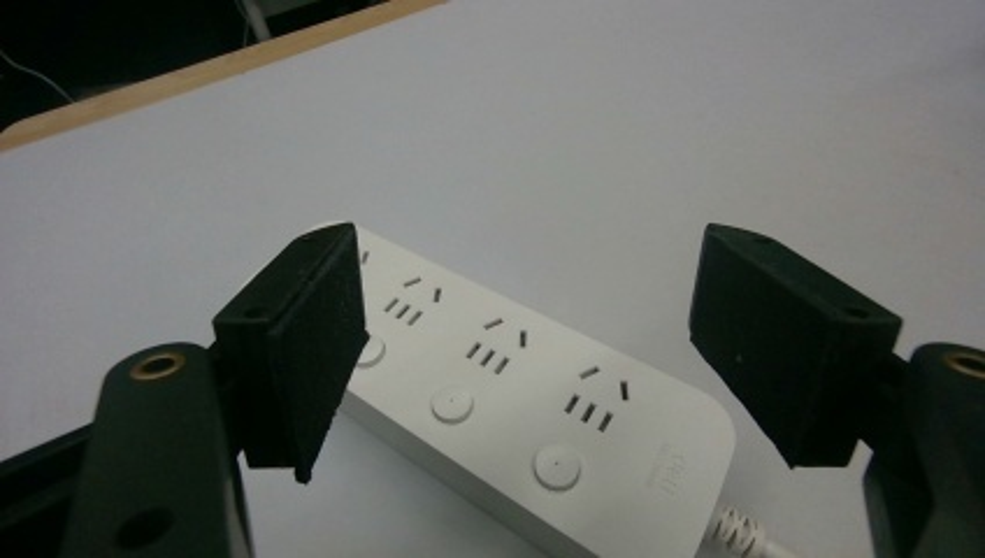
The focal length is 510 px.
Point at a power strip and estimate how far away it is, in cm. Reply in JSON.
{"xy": [579, 445], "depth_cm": 16.8}
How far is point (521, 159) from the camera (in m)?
0.328
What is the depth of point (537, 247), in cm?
27.2
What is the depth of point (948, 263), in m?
0.242
